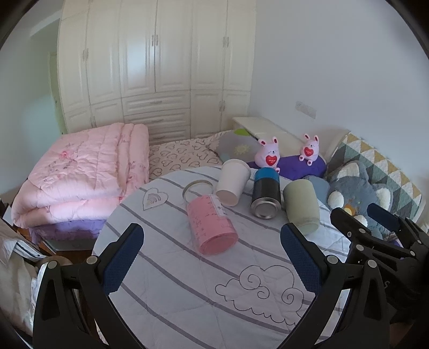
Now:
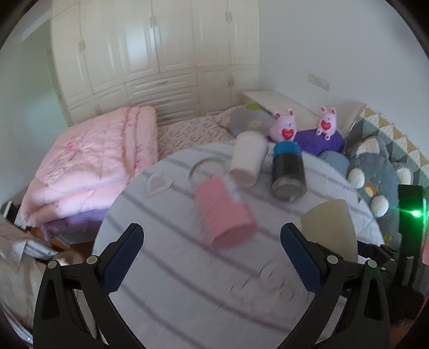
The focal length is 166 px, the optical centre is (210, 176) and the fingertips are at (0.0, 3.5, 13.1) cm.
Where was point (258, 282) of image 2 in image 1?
[239, 282]
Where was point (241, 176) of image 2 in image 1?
[225, 197]
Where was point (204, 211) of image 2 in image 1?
[193, 223]
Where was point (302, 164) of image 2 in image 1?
[279, 188]
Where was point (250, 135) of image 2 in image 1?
[235, 161]
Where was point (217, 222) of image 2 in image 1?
[205, 231]
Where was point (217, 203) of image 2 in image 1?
[205, 216]
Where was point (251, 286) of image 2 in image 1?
[232, 285]
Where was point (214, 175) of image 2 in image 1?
[203, 194]
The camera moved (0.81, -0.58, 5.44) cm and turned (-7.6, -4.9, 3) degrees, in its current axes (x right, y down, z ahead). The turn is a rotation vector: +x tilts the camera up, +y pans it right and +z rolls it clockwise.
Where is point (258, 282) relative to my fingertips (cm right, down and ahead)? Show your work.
In image 1: (239, 282)
Lens distortion: large, but it has little effect on this depth
With the camera's turn undone = (239, 282) rotated by (7.6, 4.9, -3) degrees = (256, 253)
Parallax in y = 253 - 282 = -29 px
Pixels from centre = 253 - 176 = 77 px
Depth = (focal length · move down - pixels from centre · move ahead) / parallax = (166 · (-0.58) - 77 · 5.44) / (-29) = (-96.28 - 418.88) / (-29) = -515.16 / (-29) = 17.8 cm
Right of the camera ≈ 6.3 cm
Down from the camera ≈ 13.8 cm
Offset = (right, down, depth) - fingertips = (6.3, 13.8, 17.8) - (0.0, 3.5, 13.1) = (6.3, 10.3, 4.7) cm
If I closed now, would that point be between the fingertips? no
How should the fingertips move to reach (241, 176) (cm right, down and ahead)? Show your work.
In image 1: (225, 197)
Lens distortion: small
With the camera's turn undone = (225, 197) rotated by (7.6, 4.9, -3) degrees = (240, 174)
Parallax in y = 174 - 176 = -2 px, too small to triangulate
Estimated depth ≈ 28.5 cm
Right of the camera = (x - centre x) · depth / focal length = (241 - 210) · 28.5 / 166 = 5.3 cm
Down from the camera = (y - centre y) · depth / focal length = (176 - 176) · 28.5 / 166 = 0.0 cm
Offset = (right, down, depth) - fingertips = (5.3, 0.0, 28.5) - (0.0, 3.5, 13.1) = (5.3, -3.5, 15.4) cm
If I closed now, would that point be between the fingertips? no
